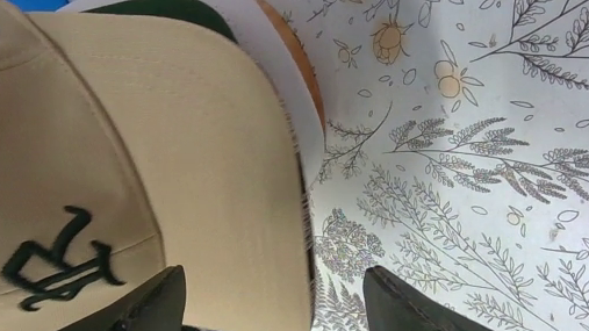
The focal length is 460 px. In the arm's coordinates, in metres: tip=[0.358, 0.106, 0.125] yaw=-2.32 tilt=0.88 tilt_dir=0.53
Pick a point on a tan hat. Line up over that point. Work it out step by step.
Tan hat: pixel (88, 151)
Where the gripper would land: (472, 152)
Gap right in the image ≈ -0.086 m
Gap up in the image ≈ 0.017 m
Image right, in the arm's axes = (cos(yaw), sin(yaw)) = (cos(-2.32), sin(-2.32)) = (-0.681, -0.732)
Image up, in the arm's axes = (-sin(yaw), cos(yaw)) = (0.732, -0.681)
Move = gap right × image right + gap up × image up = -0.086 × (-0.681, -0.732) + 0.017 × (0.732, -0.681) = (0.071, 0.051) m
New position = tip + move = (0.358, 0.106) + (0.071, 0.051) = (0.429, 0.157) m
Length of the move = √(0.071² + 0.051²) = 0.087 m
Lined up to begin with (within 0.02 m)? 0.087 ≥ 0.02, so no
